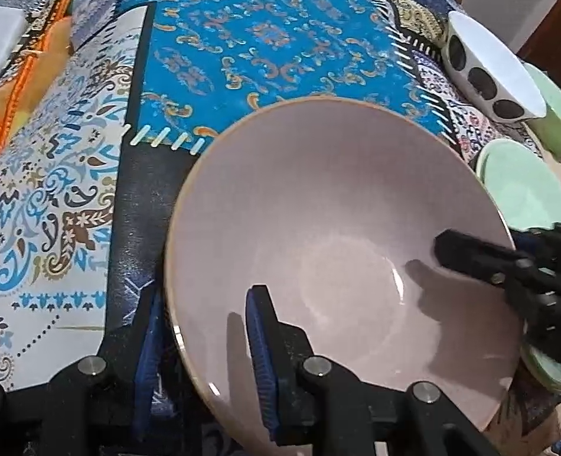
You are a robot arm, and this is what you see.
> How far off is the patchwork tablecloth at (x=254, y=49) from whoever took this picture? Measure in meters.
0.238m.
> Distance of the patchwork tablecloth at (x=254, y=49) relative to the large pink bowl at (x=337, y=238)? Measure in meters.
0.152m.
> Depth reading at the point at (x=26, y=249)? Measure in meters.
0.138m.
